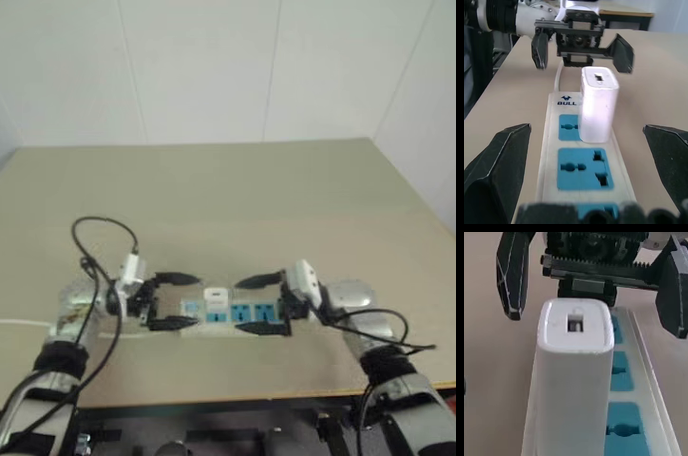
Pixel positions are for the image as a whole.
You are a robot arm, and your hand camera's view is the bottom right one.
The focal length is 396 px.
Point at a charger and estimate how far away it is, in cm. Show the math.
Pixel: (576, 383)
Edge pixels: (534, 380), (610, 386)
Size in the image = sqrt((610 - 534)**2 + (386 - 380)**2) = 76 px
Physical size ~ 2.3 cm
Depth = focal length * physical size / size in the image = 396 * 2.3 / 76 = 12.0 cm
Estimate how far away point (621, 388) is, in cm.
16.8
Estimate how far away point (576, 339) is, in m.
0.117
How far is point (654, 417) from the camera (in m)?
0.154
